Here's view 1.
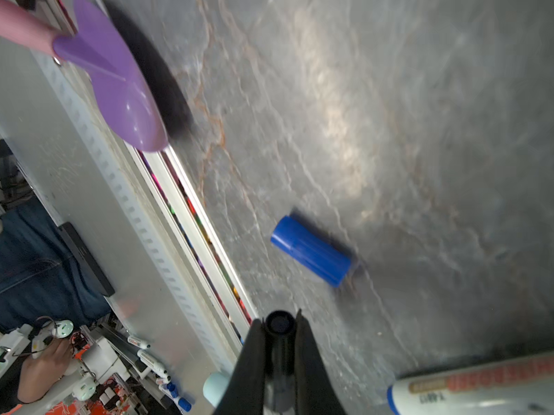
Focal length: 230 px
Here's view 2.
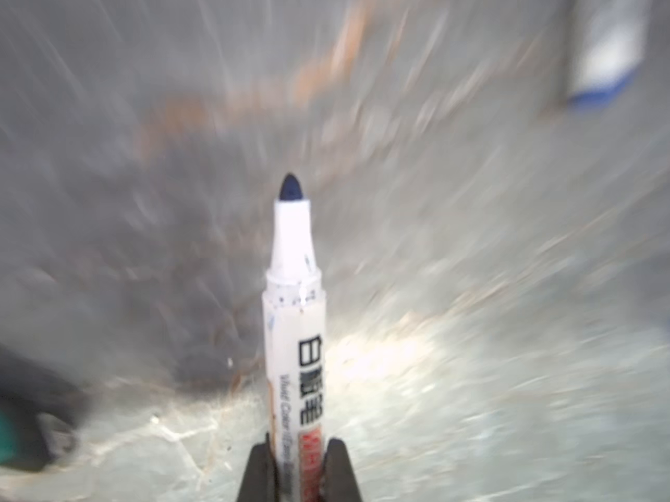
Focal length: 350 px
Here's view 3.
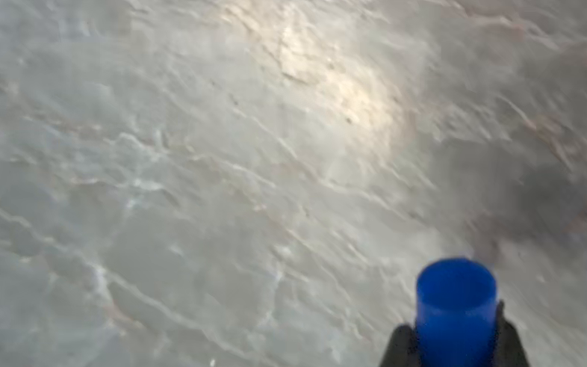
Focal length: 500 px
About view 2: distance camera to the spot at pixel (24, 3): 3.7in
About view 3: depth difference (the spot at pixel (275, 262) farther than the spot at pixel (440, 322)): 2.3in
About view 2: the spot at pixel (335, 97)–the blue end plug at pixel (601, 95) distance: 3.7in
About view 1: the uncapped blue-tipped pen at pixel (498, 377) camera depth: 3.1in
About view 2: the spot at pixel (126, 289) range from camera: 4.4in
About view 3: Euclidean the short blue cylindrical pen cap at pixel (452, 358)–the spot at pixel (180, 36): 3.3in
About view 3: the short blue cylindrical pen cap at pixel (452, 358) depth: 3.2in
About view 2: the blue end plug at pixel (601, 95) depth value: 5.5in
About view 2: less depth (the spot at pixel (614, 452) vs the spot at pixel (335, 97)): the spot at pixel (335, 97)
